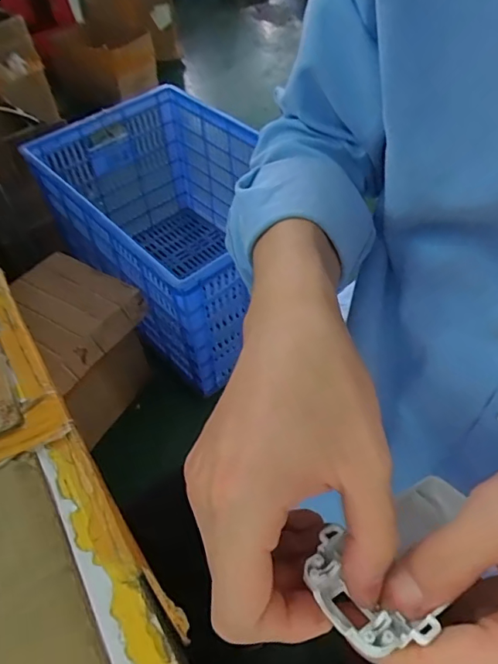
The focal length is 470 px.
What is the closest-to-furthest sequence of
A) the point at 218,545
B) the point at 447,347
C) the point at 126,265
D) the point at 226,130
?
the point at 218,545
the point at 447,347
the point at 126,265
the point at 226,130

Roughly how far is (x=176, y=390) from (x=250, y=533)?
1126 mm

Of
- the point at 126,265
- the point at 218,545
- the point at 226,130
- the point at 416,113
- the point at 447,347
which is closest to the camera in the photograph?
the point at 218,545

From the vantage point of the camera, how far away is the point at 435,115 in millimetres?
250

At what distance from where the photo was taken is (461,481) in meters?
0.350

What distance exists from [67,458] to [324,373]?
8.60 inches

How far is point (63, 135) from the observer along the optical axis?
1087 millimetres

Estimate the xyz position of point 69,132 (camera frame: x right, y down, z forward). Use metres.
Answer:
(-0.418, -0.463, 1.095)

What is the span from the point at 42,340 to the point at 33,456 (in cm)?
60.8

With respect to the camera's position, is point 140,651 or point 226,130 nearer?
point 140,651

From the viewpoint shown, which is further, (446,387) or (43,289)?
(43,289)

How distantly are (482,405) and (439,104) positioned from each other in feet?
0.688

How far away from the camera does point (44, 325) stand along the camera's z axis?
90.8 centimetres

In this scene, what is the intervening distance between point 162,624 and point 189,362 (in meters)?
0.812

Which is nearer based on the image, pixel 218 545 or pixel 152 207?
pixel 218 545

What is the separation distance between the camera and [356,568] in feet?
0.586

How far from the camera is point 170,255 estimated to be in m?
1.450

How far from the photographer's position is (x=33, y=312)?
933mm

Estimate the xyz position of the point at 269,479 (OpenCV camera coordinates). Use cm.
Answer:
(0.7, 5.1, 16.2)

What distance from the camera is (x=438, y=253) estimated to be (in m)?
0.327

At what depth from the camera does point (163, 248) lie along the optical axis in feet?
4.807

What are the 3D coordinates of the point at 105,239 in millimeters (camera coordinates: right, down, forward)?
(-288, -185, 944)

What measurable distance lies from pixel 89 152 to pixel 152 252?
35.7 cm
